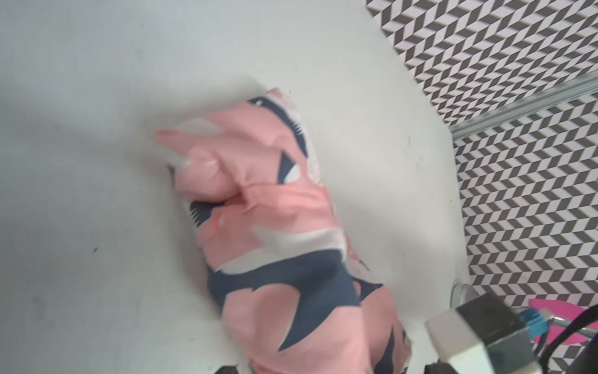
### Distance of point (150,36) from the lens?
0.176 metres

### Where along the depth axis is point (361,57), counting from the camera?
0.422 metres

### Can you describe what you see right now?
A crumpled pink, navy and white fabric item lies on a pale surface, with a black-and-white geometric pattern beyond the edge and part of some equipment at the lower right.

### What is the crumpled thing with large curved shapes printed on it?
It looks like a bundled piece of soft fabric or a cloth bag.

### What's the as-the-crow-flies distance from the spot near (288,292) to point (361,57)?
0.380 metres

### Looking at this photo, would you say the spot near (288,292) is nearer to the camera than point (379,98)?
yes

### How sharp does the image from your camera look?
Slightly soft and blurry

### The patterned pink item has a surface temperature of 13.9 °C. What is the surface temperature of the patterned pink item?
The patterned pink item's surface temperature is 13.9 °C.

